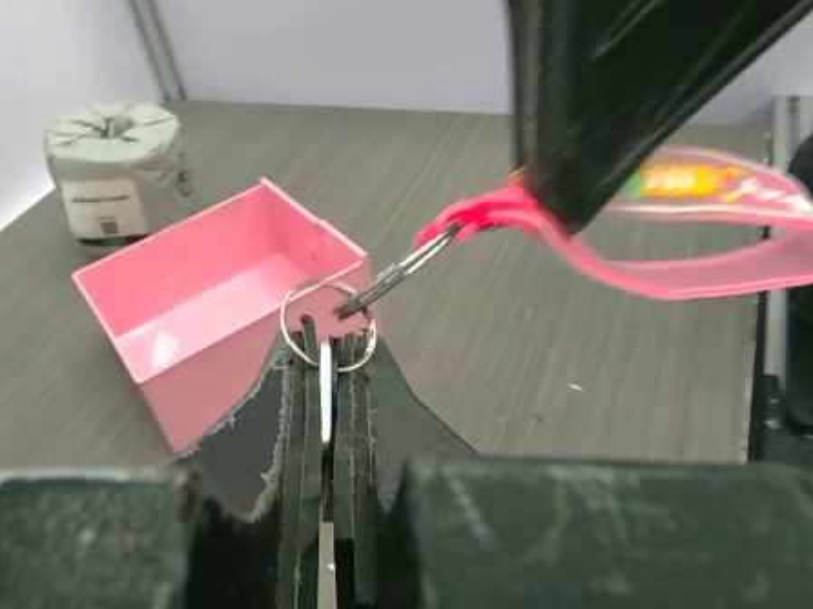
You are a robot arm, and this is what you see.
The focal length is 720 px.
The white label at (102, 210) — how wide is it in reality? Tell me briefly. Answer: 6.4 cm or so.
Estimate how far from the lens the white label at (102, 210) is. Tell me briefly. Answer: 60.4 cm or so.
